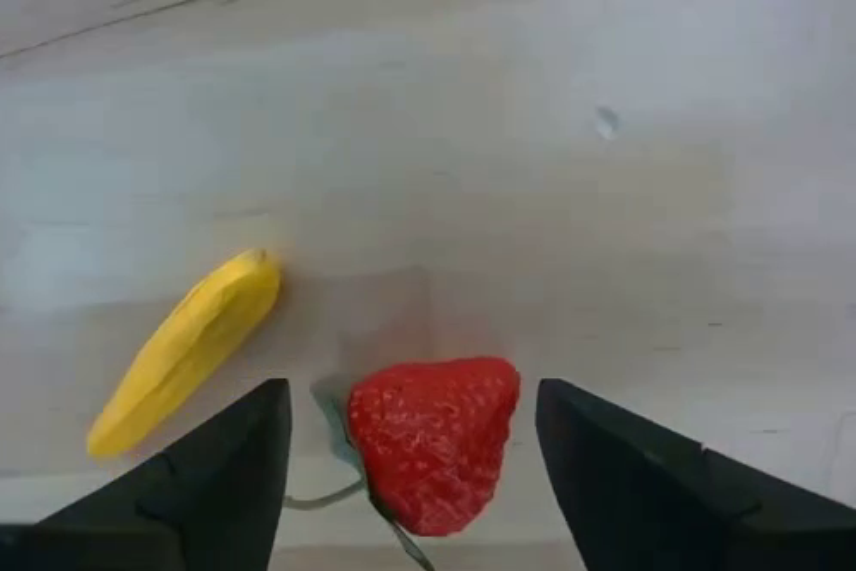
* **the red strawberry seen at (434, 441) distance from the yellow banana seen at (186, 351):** 5 cm
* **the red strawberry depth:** 10 cm
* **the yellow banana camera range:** 11 cm
